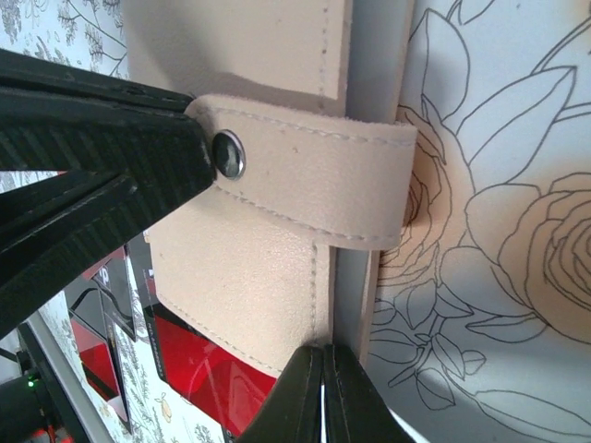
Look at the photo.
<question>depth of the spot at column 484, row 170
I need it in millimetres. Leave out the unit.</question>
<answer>64</answer>
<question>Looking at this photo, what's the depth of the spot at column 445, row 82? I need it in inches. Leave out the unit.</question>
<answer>2.6</answer>
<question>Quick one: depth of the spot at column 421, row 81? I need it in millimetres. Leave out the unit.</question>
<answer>68</answer>
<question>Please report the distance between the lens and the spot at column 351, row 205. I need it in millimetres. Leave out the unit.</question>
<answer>64</answer>
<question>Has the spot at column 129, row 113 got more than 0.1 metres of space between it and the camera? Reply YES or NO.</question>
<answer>NO</answer>
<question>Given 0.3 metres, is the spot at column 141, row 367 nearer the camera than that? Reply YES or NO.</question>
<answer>YES</answer>
